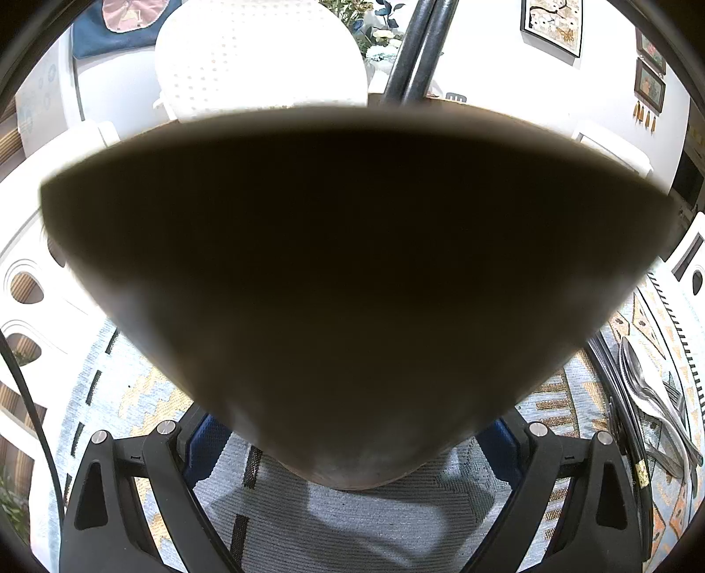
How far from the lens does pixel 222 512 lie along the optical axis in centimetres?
8.1

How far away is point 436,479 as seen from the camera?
9.6 cm

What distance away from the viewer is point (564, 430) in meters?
0.10

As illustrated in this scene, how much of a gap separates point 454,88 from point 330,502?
1054 mm

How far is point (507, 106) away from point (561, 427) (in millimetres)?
1031

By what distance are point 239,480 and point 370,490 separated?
59 mm

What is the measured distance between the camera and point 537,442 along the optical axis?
0.193 feet

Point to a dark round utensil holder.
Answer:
[344, 273]

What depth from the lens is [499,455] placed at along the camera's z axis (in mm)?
70

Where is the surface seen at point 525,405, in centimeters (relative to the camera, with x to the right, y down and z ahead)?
(9.5, 5.9, 11.6)

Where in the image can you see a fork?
(676, 400)

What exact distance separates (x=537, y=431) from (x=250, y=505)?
11.9 centimetres

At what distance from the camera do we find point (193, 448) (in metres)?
0.06

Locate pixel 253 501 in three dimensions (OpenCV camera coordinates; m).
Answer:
(-0.042, 0.091, 0.088)

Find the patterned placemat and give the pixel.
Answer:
(573, 410)

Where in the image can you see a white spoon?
[646,373]

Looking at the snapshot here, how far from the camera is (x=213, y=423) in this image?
7.4 cm

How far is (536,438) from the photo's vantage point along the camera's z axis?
6.1 cm
